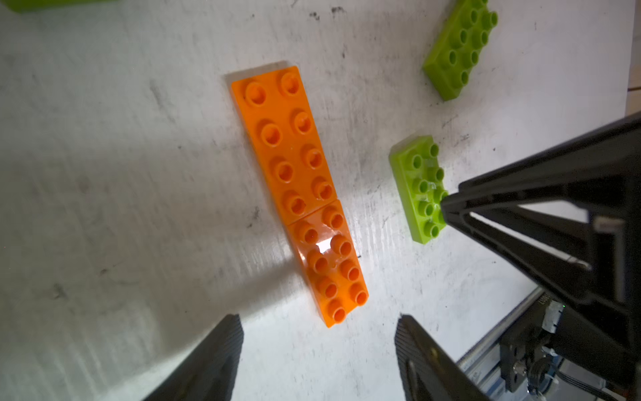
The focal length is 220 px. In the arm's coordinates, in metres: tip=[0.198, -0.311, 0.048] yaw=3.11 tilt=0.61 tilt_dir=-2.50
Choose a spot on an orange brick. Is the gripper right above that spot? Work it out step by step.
Orange brick: pixel (319, 234)
Where the gripper would land: (289, 290)
Offset right in the picture ~ 0.013 m
Offset up in the picture ~ 0.030 m
Picture right, in the arm's axes = (cos(yaw), sin(yaw)) = (cos(3.11), sin(3.11)) = (-1.000, 0.032)
Picture up, in the arm's axes = (-sin(yaw), cos(yaw)) = (-0.032, -1.000)
Move = offset right * picture right + offset up * picture up = 0.013 * (-1.000, 0.032) + 0.030 * (-0.032, -1.000) = (-0.014, -0.030) m
Goal = tip + move = (0.198, -0.311) + (-0.014, -0.030) = (0.184, -0.341) m
Length of the move = sqrt((-0.014)**2 + (-0.030)**2) = 0.033 m
Lined up (within 0.02 m)? 0.033 >= 0.02, so no
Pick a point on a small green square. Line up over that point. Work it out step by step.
Small green square: pixel (452, 57)
Where the gripper would land: (289, 290)
Offset right in the picture ~ 0.105 m
Offset up in the picture ~ 0.129 m
Picture right, in the arm's axes = (cos(yaw), sin(yaw)) = (cos(3.11), sin(3.11)) = (-1.000, 0.032)
Picture up, in the arm's axes = (-sin(yaw), cos(yaw)) = (-0.032, -1.000)
Move = offset right * picture right + offset up * picture up = 0.105 * (-1.000, 0.032) + 0.129 * (-0.032, -1.000) = (-0.109, -0.126) m
Goal = tip + move = (0.198, -0.311) + (-0.109, -0.126) = (0.089, -0.437) m
Length of the move = sqrt((-0.109)**2 + (-0.126)**2) = 0.167 m
Lined up to begin with (within 0.02 m)? 0.167 >= 0.02, so no
